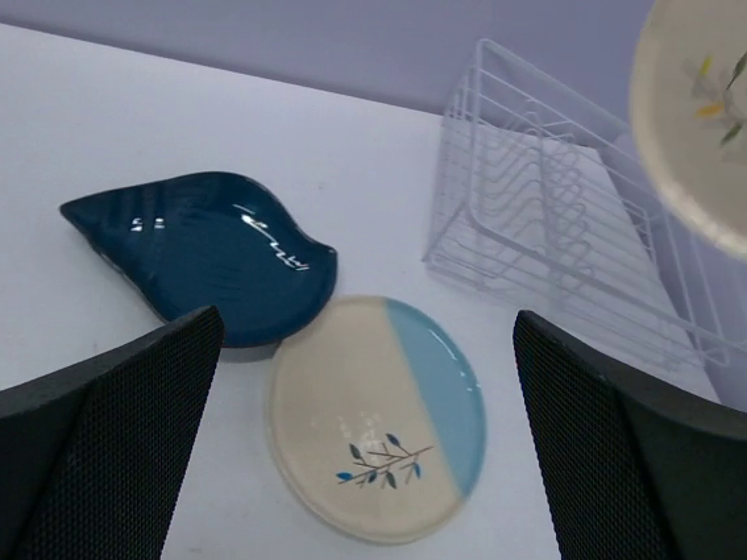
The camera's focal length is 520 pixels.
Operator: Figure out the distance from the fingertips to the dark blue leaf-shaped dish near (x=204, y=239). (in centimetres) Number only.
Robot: 32.1
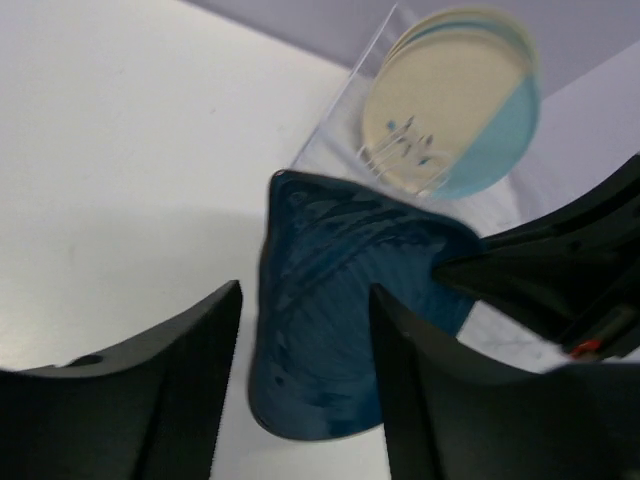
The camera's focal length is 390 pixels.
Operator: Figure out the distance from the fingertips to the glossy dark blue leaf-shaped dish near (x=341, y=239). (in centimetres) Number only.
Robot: 4.9
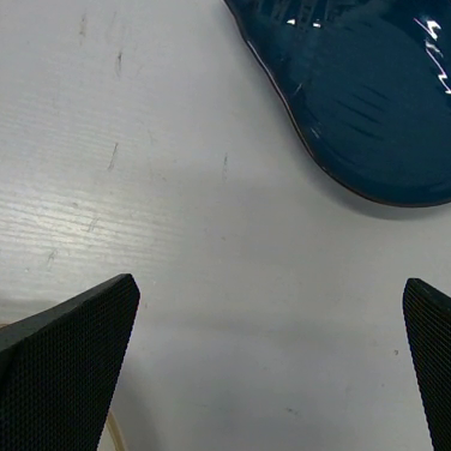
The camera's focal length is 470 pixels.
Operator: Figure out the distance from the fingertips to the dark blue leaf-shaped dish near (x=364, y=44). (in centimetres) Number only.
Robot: 21.7
